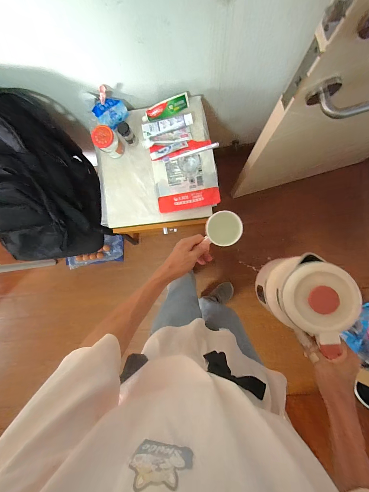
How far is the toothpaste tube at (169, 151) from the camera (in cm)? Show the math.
Edges: (150, 158), (187, 141)
True span ≈ 14.5 cm
Apparent span = √((187 − 150)² + (158 − 141)²) = 41 px
Focal length ≈ 220 px
Depth = focal length × true span ÷ apparent span = 220 × 14.5 ÷ 41 = 77.8 cm
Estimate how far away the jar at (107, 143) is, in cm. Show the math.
Edges: (91, 131), (124, 150)
True span ≈ 13.2 cm
Apparent span = √((124 − 91)² + (150 − 131)²) = 38 px
Depth = focal length × true span ÷ apparent span = 220 × 13.2 ÷ 38 = 76.4 cm
